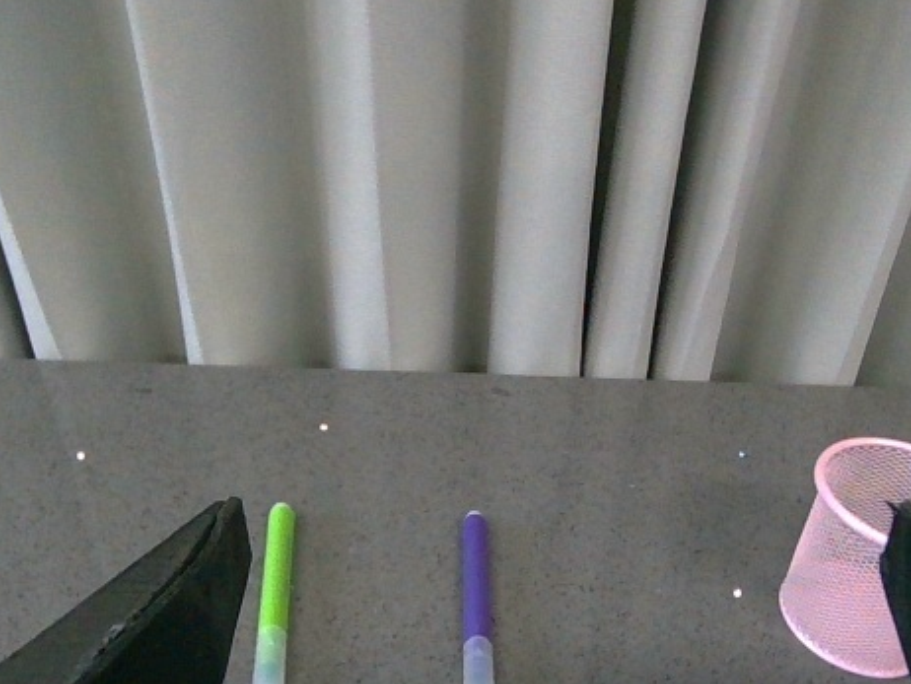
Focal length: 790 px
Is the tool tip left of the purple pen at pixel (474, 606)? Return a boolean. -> False
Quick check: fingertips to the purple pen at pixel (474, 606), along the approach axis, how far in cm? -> 23.8cm.
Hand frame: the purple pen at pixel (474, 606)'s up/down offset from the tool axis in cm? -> Down: 26.7cm.
